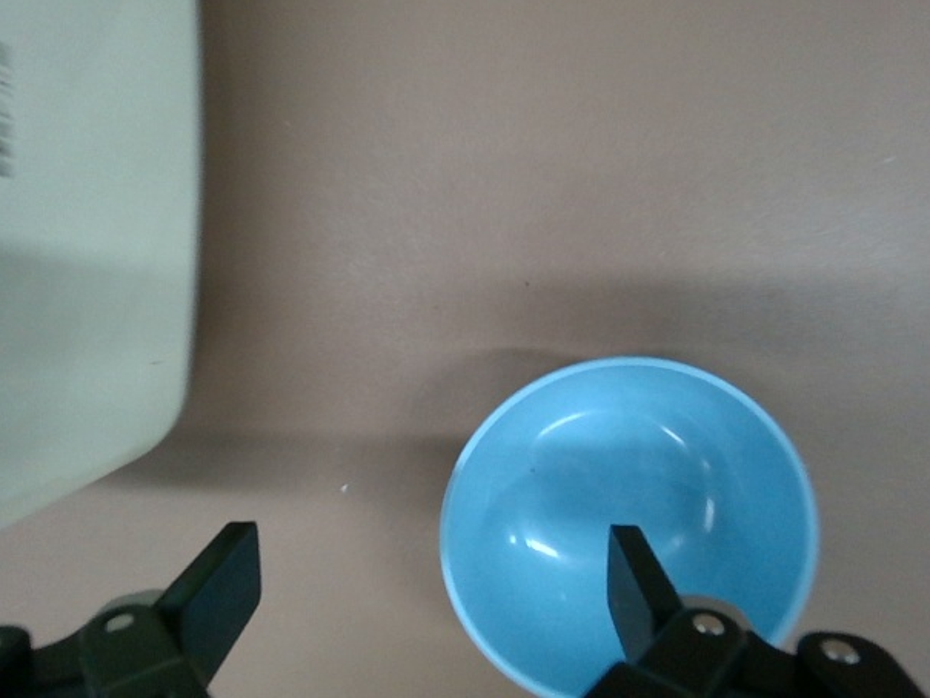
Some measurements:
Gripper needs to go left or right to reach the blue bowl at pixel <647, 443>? right
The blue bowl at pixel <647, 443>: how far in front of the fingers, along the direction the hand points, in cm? around 9.3 cm
